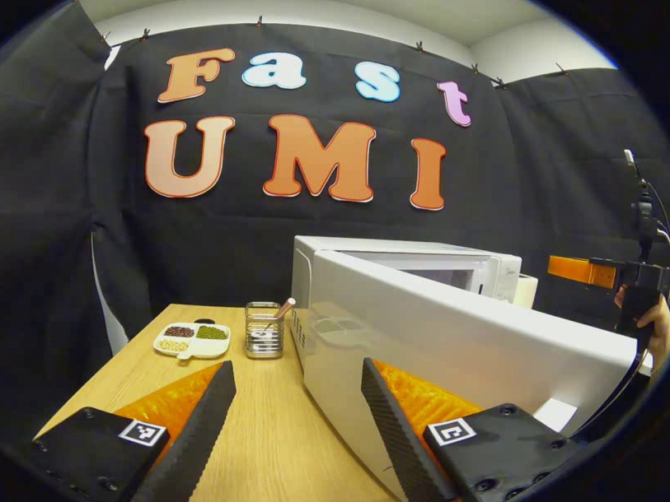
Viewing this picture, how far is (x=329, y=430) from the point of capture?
28.8 cm

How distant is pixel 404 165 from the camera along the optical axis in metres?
0.92

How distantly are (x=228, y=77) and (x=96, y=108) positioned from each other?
0.53 metres

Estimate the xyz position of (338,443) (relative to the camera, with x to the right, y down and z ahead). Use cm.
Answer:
(1.8, 28.8, 26.0)

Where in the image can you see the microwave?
[405,269]

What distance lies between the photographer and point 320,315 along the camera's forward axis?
35.0 centimetres

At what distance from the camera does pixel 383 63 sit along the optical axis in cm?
86.4

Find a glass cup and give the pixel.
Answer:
(264, 331)

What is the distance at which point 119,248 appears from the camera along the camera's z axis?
703 mm

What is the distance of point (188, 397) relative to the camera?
3.47 inches

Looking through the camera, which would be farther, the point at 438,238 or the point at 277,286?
the point at 438,238

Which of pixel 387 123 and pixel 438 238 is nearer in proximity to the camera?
pixel 387 123

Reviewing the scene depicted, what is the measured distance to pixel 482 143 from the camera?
1010 millimetres

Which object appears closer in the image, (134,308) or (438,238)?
(134,308)

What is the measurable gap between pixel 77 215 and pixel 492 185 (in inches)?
64.83

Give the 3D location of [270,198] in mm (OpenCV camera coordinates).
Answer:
(-203, -192, 811)

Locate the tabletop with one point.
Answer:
(270, 454)

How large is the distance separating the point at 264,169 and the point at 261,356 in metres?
0.63

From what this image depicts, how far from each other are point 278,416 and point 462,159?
3.876 ft

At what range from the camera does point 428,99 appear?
0.93m
